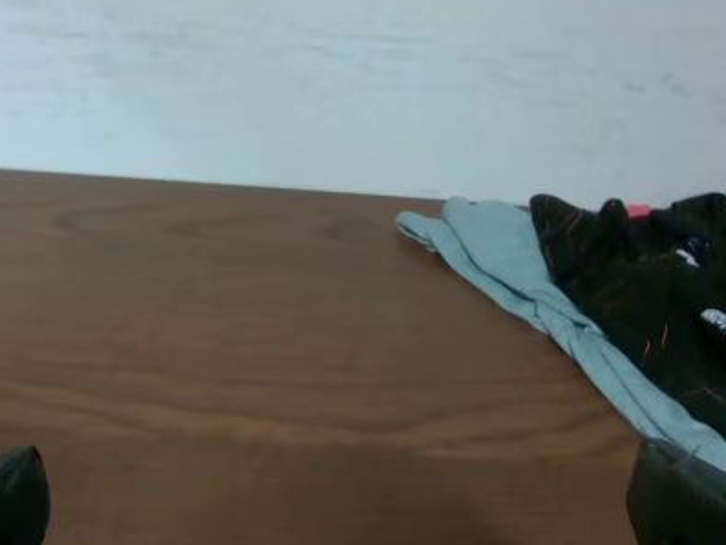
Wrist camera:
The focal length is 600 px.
Report the depth value at the pale wall located at (300, 59).

55.4 centimetres

the spot at (642, 178) or the spot at (139, 518) nearer to camera

the spot at (139, 518)

Say whether the spot at (417, 242) is located less than 100 centimetres from the camera that shot this. (Y/N)

Y

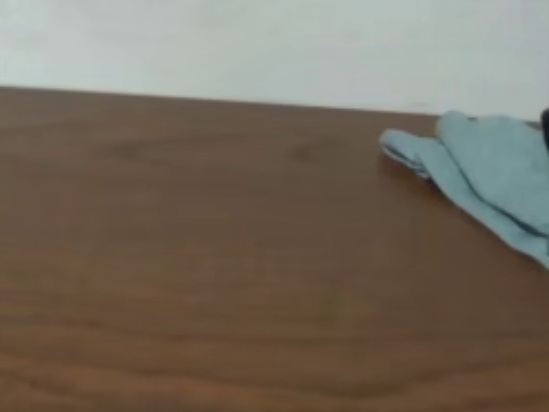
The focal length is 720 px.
Report the depth value at the spot at (273, 3).

57.8 centimetres

the spot at (144, 52) or the spot at (510, 253) nearer to camera

the spot at (510, 253)

Say whether the spot at (16, 231) is located less than 94 centimetres from the camera that shot this. (Y/N)

Y

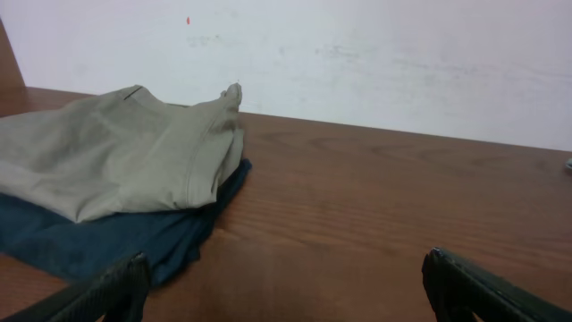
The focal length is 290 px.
Report the depth value at the blue garment located at (108, 236).

24.8 centimetres

the shorts located at (108, 152) or the spot at (70, 237) nearer to camera

the spot at (70, 237)

Say whether the spot at (122, 253) is located less than 37 centimetres from the camera that shot this. (Y/N)

Y

